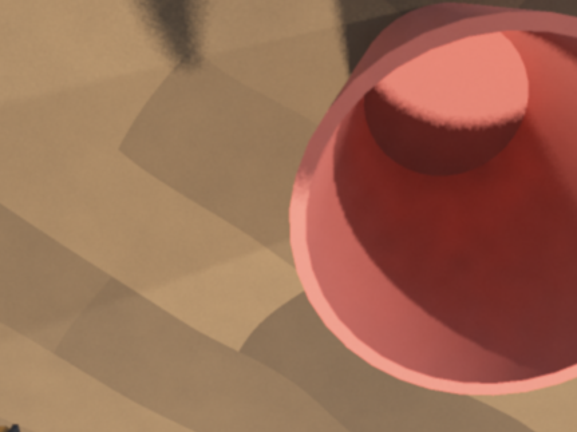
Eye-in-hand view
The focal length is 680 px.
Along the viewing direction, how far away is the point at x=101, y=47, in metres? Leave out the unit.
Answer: 0.210
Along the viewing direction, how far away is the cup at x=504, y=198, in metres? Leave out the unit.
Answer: 0.192
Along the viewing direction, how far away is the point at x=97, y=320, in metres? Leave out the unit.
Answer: 0.255
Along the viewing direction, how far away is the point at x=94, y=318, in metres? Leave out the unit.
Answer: 0.255
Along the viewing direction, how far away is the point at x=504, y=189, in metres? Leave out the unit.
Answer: 0.195
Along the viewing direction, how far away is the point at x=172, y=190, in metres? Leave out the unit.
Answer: 0.229
